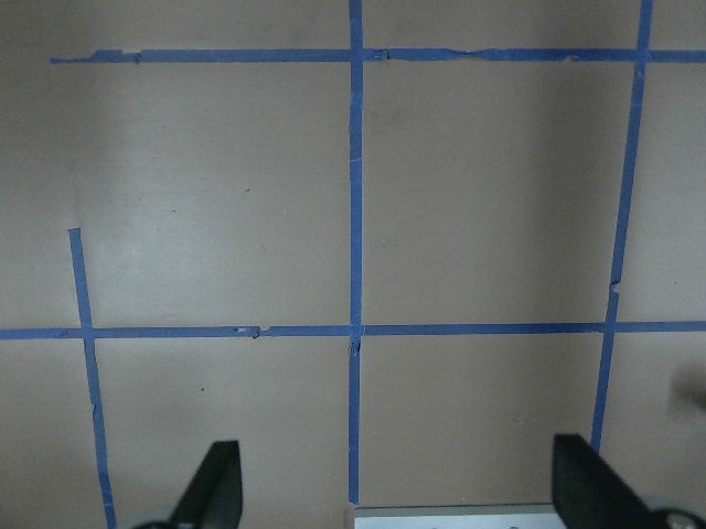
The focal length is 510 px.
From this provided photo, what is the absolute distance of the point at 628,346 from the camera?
1.627 feet

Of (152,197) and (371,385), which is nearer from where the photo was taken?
(152,197)

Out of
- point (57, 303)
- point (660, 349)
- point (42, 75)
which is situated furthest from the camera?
point (660, 349)

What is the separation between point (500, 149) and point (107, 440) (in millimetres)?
462

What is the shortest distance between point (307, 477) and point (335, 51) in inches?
15.95

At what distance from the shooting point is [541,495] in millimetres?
534

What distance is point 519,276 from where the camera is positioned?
1.555 ft

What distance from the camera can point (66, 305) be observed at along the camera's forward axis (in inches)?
18.40

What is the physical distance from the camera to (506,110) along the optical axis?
1.430ft

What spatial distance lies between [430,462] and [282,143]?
344mm

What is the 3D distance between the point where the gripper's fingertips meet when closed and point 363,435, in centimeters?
36.6

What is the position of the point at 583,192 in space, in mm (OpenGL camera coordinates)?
(203, 66, -456)

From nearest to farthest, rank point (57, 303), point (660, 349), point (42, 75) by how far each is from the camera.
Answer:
1. point (42, 75)
2. point (57, 303)
3. point (660, 349)

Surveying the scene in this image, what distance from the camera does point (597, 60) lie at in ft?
1.401

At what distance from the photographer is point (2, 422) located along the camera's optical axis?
49.4cm

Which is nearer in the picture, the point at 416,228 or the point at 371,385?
the point at 416,228

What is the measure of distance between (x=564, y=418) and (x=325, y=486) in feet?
0.821

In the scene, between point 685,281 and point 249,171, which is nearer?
point 249,171

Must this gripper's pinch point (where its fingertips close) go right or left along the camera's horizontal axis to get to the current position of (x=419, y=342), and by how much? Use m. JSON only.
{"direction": "right", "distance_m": 0.050}

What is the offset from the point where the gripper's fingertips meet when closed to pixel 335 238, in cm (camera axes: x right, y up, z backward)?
(-2.9, 8.3, -29.9)

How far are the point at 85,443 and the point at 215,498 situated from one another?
0.463 metres

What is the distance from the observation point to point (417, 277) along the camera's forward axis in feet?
1.545

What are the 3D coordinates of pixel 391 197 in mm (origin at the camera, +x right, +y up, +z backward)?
(32, 60, -452)

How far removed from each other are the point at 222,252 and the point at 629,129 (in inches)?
14.65

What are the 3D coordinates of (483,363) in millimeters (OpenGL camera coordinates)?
(125, -94, -495)

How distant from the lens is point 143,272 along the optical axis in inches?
18.19

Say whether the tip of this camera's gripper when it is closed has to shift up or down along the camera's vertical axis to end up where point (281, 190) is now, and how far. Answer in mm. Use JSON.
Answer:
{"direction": "up", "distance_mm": 124}
